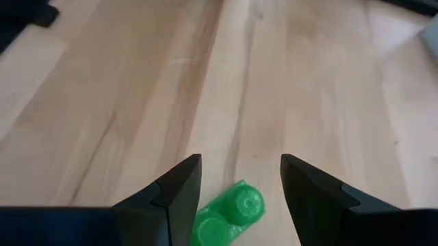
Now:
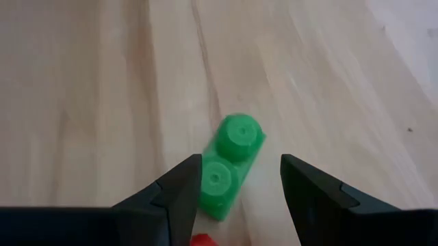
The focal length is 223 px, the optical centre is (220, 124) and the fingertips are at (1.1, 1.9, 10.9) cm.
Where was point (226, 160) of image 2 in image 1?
[225, 219]
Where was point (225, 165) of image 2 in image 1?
[223, 223]
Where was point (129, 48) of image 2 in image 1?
[184, 79]
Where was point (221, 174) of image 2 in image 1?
[217, 231]
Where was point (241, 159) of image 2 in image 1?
[237, 223]
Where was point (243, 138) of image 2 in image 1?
[247, 209]
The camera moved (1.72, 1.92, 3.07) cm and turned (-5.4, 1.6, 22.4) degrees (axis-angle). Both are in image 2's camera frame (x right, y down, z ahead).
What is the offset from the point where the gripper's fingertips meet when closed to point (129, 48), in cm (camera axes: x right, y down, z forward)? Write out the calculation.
In image 1: (184, 79)
Lens distortion: small
Without the rotation = (184, 79) rotated by (5.4, -1.6, -22.4) degrees = (158, 76)
Disparity in x = 158 - 129 = 29 px
Pixels from centre = 158 - 220 = -62 px
Depth = (focal length * move right - pixels from centre * move ahead) / disparity = (223 * 1.72 - (-62) * 3.07) / 29 = (383.56 - (-190.34)) / 29 = 573.9 / 29 = 19.8 cm
Right of the camera = (x - centre x) * depth / focal length = (129 - 220) * 19.8 / 223 = -8.1 cm
Down from the camera = (y - centre y) * depth / focal length = (48 - 124) * 19.8 / 223 = -6.7 cm
Offset = (right, down, depth) - fingertips = (-8.1, -6.7, 19.8) - (1.1, 1.9, 10.9) = (-9.2, -8.6, 8.9) cm
Would closing now pinch that exact spot? no
